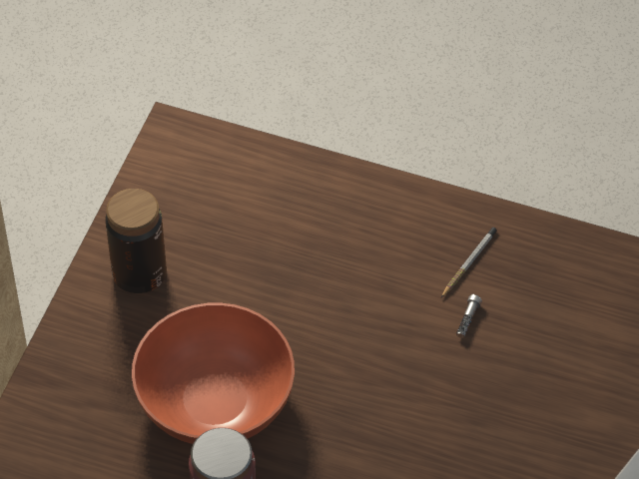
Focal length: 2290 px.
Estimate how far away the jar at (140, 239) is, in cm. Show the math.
Physical span ≈ 6.1 cm
Edge pixels: (108, 244), (163, 237)
Span in the image = √((163 − 108)² + (244 − 237)²) = 55 px
Depth = focal length × physical span / span in the image = 2290 × 6.1 / 55 = 254.0 cm
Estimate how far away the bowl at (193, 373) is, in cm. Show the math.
Physical span ≈ 17.2 cm
Edge pixels: (133, 379), (294, 364)
Span in the image = √((294 − 133)² + (379 − 364)²) = 162 px
Depth = focal length × physical span / span in the image = 2290 × 17.2 / 162 = 243.1 cm
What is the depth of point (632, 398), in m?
2.476
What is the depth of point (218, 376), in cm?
248.8
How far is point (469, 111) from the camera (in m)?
3.579
